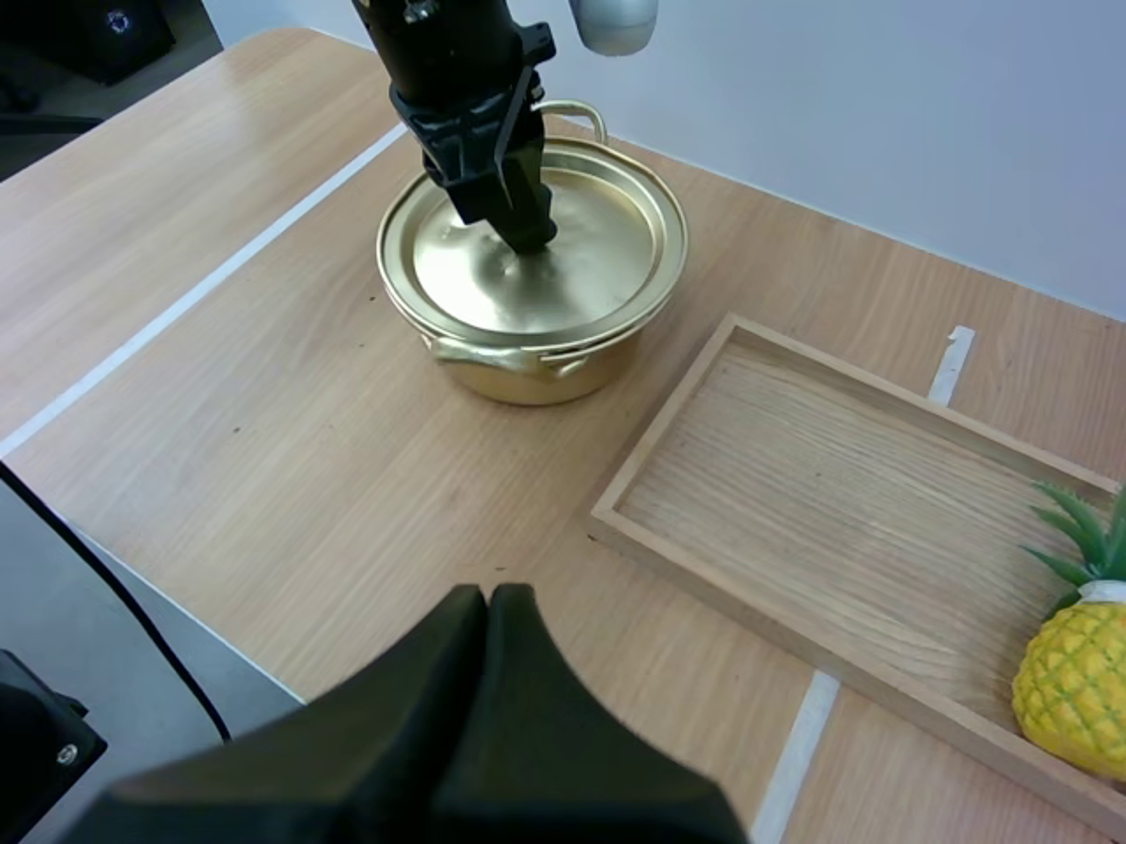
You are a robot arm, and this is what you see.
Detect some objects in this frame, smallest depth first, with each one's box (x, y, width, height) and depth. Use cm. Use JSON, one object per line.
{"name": "yellow toy pineapple", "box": [1013, 484, 113, 297], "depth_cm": 25.8}
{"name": "gold pot", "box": [377, 100, 311, 304], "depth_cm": 34.1}
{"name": "wooden tray", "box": [591, 316, 535, 523], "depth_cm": 34.8}

